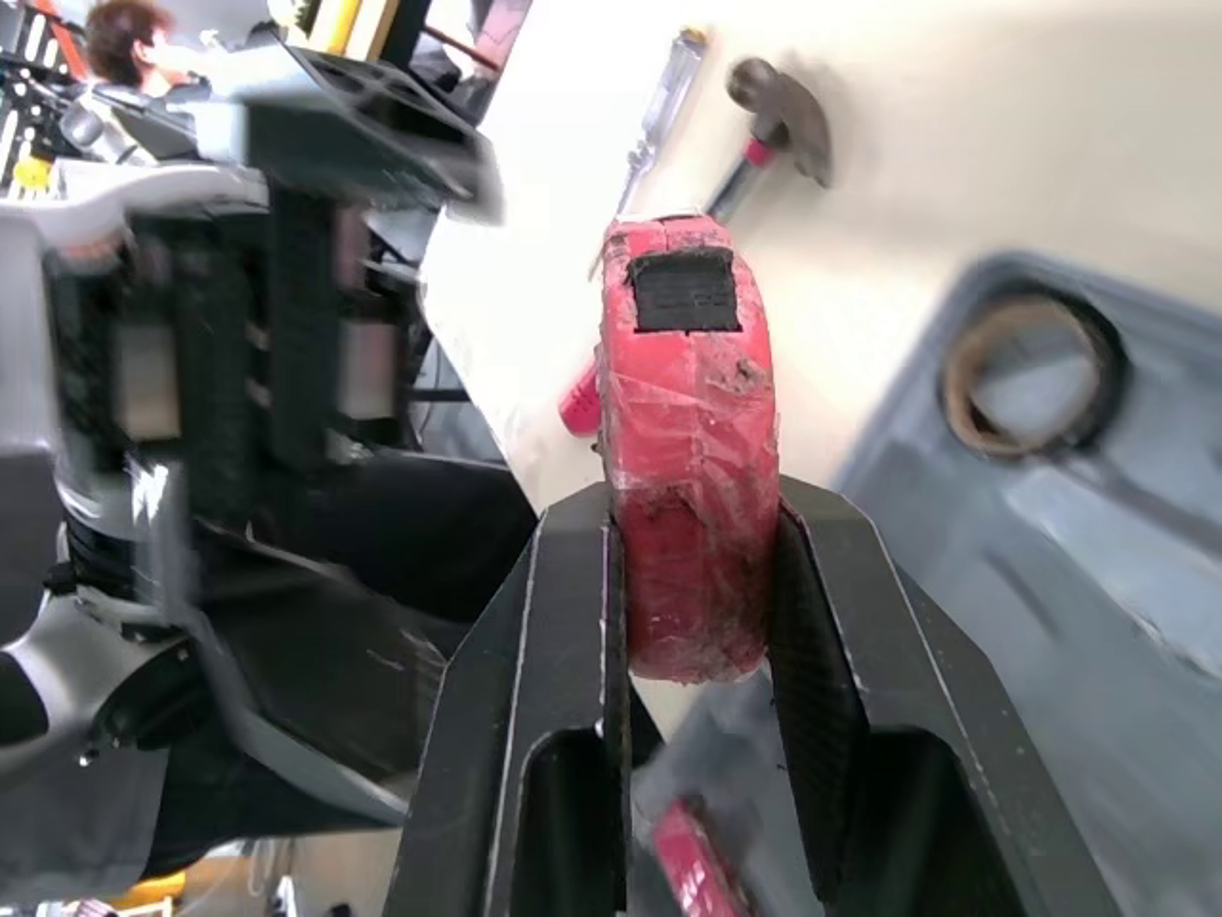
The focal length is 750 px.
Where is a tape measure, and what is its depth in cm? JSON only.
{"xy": [690, 440], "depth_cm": 7.7}
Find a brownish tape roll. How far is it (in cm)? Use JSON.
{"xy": [1032, 371], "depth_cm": 17.9}
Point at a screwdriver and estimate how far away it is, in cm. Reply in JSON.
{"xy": [661, 106], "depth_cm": 36.6}
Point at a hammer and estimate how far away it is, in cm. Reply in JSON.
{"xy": [774, 115], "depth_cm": 27.3}
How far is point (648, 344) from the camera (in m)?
0.080
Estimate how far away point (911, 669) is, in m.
0.062
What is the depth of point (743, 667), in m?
0.086
